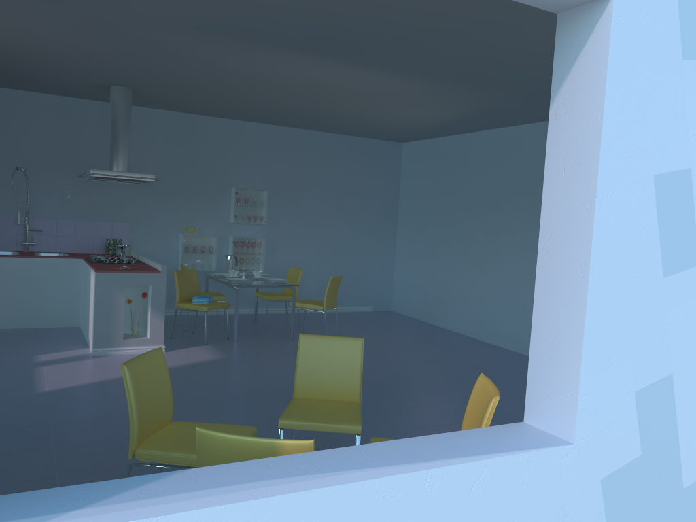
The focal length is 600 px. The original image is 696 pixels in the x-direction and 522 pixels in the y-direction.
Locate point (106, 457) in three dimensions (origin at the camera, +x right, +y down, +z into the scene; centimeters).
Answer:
(-126, 103, 315)

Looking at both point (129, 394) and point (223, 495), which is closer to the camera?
point (223, 495)

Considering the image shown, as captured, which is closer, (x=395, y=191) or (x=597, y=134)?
(x=597, y=134)

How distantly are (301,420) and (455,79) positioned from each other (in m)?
3.21

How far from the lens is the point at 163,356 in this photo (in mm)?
2666

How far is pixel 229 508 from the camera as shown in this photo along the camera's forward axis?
1.25 metres

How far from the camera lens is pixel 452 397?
467 cm

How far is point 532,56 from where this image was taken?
13.4 feet

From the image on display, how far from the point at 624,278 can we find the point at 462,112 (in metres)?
4.76

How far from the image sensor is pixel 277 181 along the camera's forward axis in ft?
26.3

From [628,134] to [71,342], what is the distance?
5.39m

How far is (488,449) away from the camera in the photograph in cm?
165

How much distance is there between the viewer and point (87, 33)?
4.20 meters

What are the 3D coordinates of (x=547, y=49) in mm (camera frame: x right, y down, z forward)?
(1300, -1375, 3927)

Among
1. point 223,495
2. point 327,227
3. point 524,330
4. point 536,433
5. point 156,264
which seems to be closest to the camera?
point 223,495

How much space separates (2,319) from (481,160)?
18.2ft

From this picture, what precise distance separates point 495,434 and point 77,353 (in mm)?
4520

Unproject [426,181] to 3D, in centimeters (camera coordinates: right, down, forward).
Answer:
(108, -109, 827)

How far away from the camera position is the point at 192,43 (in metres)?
4.30

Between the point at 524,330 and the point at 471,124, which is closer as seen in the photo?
the point at 524,330

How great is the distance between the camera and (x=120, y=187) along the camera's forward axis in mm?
7100

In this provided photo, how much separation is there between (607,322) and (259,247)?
6.36 meters

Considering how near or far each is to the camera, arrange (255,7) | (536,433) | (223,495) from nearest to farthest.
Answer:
(223,495) → (536,433) → (255,7)
